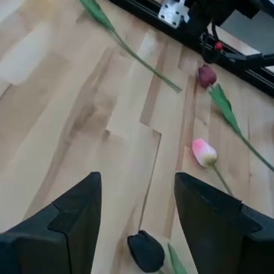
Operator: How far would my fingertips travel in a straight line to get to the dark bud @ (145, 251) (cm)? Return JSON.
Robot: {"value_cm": 18.3}
